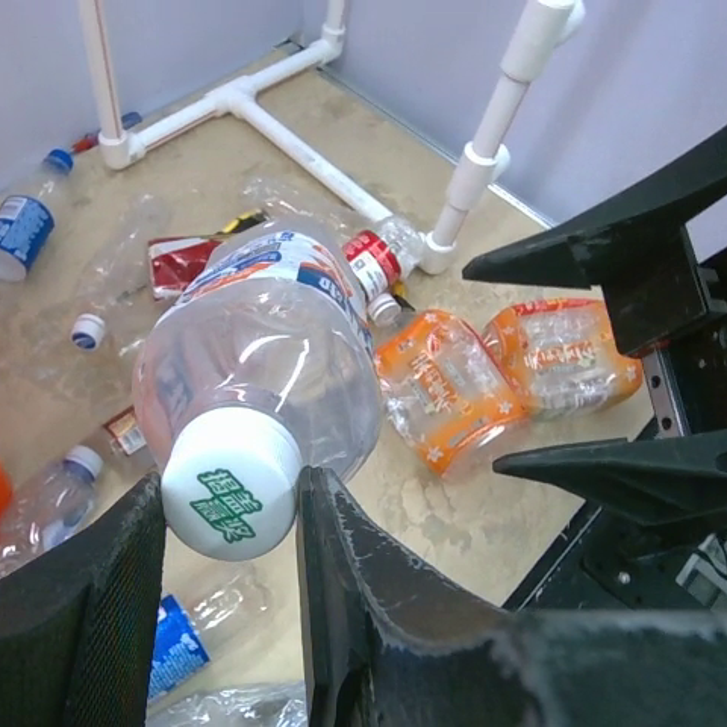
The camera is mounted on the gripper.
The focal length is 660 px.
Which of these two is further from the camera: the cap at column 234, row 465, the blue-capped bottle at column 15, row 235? the blue-capped bottle
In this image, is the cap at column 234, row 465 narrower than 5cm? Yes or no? yes
